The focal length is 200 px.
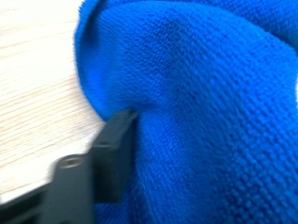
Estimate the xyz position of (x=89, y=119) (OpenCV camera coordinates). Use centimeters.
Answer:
(-3.4, 0.4, 12.3)

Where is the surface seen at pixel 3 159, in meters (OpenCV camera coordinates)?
(-0.079, 0.026, 0.119)

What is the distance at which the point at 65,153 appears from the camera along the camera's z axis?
11.6 cm

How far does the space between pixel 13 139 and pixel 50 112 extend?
0.079 ft

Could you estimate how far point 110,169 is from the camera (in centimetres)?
6.8

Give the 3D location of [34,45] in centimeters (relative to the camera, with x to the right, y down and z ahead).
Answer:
(-8.0, -4.6, 15.0)

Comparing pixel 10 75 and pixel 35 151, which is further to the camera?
pixel 10 75

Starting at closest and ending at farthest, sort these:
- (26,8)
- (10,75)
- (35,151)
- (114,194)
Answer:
1. (114,194)
2. (35,151)
3. (10,75)
4. (26,8)

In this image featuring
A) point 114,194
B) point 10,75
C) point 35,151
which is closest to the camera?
point 114,194

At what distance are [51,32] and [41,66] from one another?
2.9 cm

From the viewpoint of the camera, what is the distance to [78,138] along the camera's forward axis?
0.390 ft

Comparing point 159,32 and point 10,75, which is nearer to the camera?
point 159,32

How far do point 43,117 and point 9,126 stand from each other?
0.065 feet

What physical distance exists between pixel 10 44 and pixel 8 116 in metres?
0.056

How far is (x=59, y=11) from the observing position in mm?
161

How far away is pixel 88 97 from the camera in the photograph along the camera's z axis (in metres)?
0.111

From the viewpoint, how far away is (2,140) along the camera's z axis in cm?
12.3

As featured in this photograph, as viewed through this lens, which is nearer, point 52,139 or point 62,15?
point 52,139

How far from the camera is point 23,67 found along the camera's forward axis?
0.469 feet

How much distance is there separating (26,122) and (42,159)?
0.085ft

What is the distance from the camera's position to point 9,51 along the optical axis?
0.149 m

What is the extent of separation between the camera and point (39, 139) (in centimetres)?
12.1
